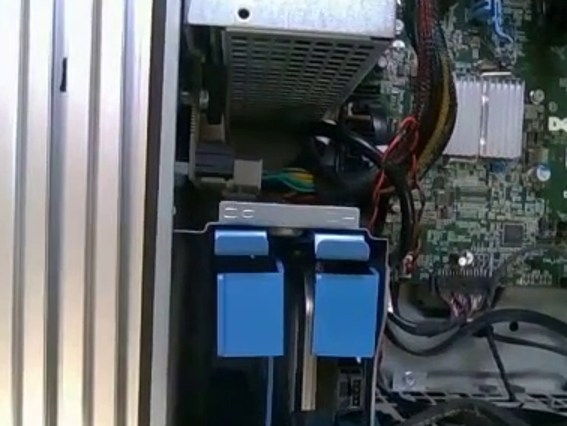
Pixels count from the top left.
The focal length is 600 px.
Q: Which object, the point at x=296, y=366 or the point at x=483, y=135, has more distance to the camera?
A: The point at x=483, y=135.
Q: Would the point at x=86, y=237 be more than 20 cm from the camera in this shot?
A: Yes
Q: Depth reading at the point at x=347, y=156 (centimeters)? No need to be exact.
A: Estimated at 28 cm.
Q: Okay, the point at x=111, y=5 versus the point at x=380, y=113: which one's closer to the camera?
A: The point at x=380, y=113 is closer.
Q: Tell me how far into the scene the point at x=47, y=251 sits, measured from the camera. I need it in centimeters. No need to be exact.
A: I'd say 33 cm.
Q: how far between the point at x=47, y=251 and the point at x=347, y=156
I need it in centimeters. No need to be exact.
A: They're about 17 cm apart.
